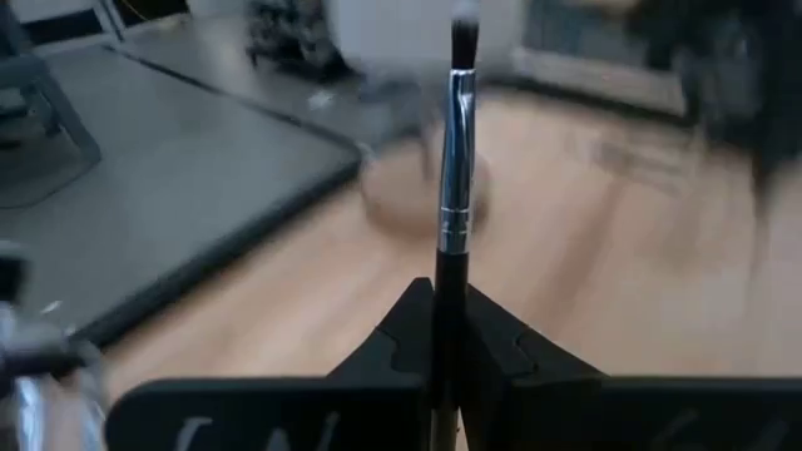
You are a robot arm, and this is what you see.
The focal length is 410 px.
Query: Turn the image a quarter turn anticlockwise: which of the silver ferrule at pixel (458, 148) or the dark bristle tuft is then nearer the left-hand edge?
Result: The dark bristle tuft
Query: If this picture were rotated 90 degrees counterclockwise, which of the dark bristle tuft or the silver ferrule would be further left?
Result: The dark bristle tuft
